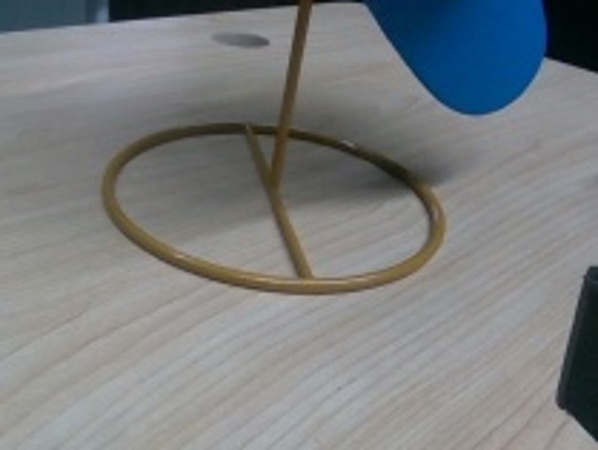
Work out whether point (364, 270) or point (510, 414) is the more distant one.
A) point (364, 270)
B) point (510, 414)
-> A)
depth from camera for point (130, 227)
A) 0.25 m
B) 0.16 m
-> A)
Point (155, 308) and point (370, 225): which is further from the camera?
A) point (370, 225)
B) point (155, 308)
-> A)
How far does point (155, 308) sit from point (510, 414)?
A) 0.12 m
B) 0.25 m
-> A)
